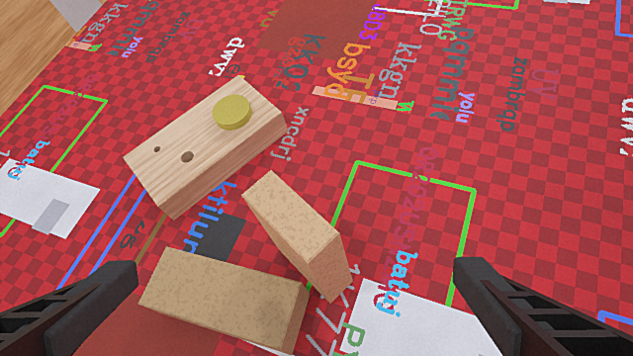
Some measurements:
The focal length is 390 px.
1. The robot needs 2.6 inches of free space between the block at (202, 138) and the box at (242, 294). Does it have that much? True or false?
false
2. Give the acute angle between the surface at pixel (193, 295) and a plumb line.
about 90 degrees
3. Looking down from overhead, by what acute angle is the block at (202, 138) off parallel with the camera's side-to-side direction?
about 41 degrees
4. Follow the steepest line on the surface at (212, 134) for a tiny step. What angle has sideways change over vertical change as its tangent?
about 90 degrees
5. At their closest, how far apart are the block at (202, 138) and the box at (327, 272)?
about 2.5 inches
